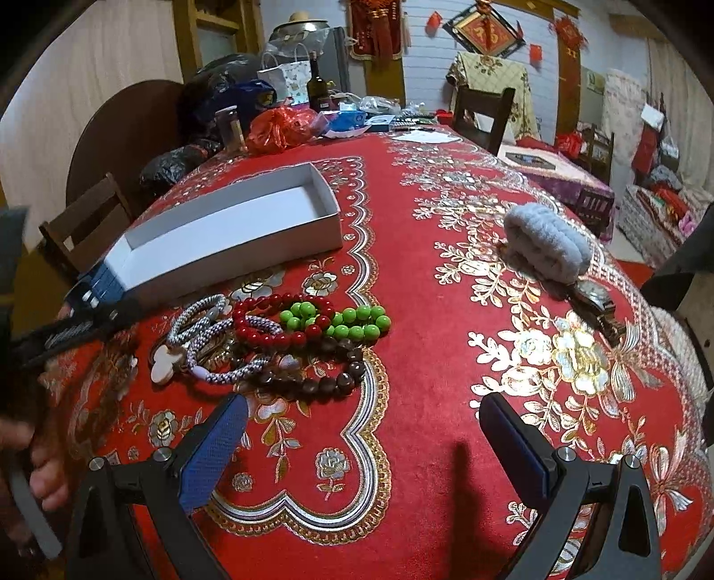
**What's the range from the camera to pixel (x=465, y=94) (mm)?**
689 millimetres

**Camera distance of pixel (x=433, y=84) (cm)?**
191.2 centimetres

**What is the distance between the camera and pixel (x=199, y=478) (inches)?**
2.6 inches

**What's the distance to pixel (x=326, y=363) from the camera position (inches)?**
6.3 inches

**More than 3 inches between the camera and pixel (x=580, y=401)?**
yes

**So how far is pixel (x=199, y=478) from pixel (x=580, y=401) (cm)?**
18.8 centimetres

